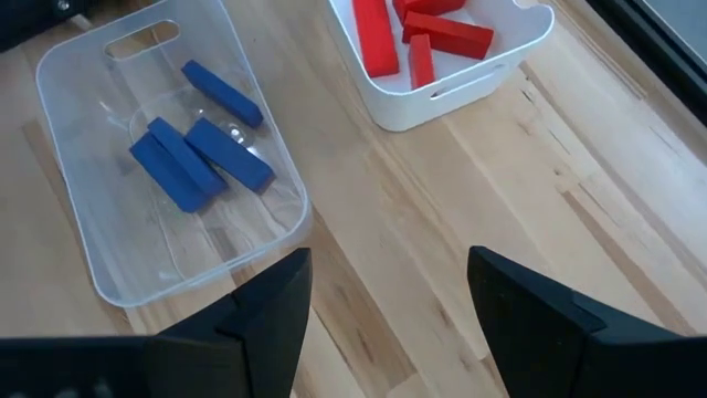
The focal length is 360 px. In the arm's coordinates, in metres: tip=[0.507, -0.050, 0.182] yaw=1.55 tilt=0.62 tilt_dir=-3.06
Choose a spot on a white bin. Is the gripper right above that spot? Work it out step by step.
White bin: at (401, 106)
Going straight down, the gripper lands at: (391, 282)
Offset right in the picture ≈ 0.010 m
Offset up in the picture ≈ 0.120 m
Picture right, in the arm's axes = (cos(yaw), sin(yaw)) = (cos(1.55), sin(1.55)) = (0.021, 1.000)
Picture up, in the arm's axes = (-sin(yaw), cos(yaw)) = (-1.000, 0.021)
Move = offset right * picture right + offset up * picture up = 0.010 * (0.021, 1.000) + 0.120 * (-1.000, 0.021) = (-0.120, 0.013) m
Target = tip + move = (0.507, -0.050) + (-0.120, 0.013) = (0.387, -0.037) m
Length of the move = sqrt((-0.120)^2 + 0.013^2) = 0.121 m
Lined up (within 0.02 m)? 0.121 >= 0.02, so no
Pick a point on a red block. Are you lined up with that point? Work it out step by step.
Red block: at (462, 39)
Going straight down, the gripper lands at: (391, 282)
Offset right in the picture ≈ 0.064 m
Offset up in the picture ≈ 0.201 m
Picture right, in the arm's axes = (cos(yaw), sin(yaw)) = (cos(1.55), sin(1.55)) = (0.021, 1.000)
Picture up, in the arm's axes = (-sin(yaw), cos(yaw)) = (-1.000, 0.021)
Move = offset right * picture right + offset up * picture up = 0.064 * (0.021, 1.000) + 0.201 * (-1.000, 0.021) = (-0.200, 0.068) m
Target = tip + move = (0.507, -0.050) + (-0.200, 0.068) = (0.307, 0.018) m
Length of the move = sqrt((-0.200)^2 + 0.068^2) = 0.211 m
Lined up (within 0.02 m)? 0.211 >= 0.02, so no
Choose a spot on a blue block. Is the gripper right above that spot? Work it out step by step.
Blue block: at (212, 86)
Going straight down, the gripper lands at: (391, 282)
Offset right in the picture ≈ -0.148 m
Offset up in the picture ≈ 0.160 m
Picture right, in the arm's axes = (cos(yaw), sin(yaw)) = (cos(1.55), sin(1.55)) = (0.021, 1.000)
Picture up, in the arm's axes = (-sin(yaw), cos(yaw)) = (-1.000, 0.021)
Move = offset right * picture right + offset up * picture up = -0.148 * (0.021, 1.000) + 0.160 * (-1.000, 0.021) = (-0.163, -0.145) m
Target = tip + move = (0.507, -0.050) + (-0.163, -0.145) = (0.344, -0.195) m
Length of the move = sqrt((-0.163)^2 + (-0.145)^2) = 0.218 m
Lined up (within 0.02 m)? 0.218 >= 0.02, so no
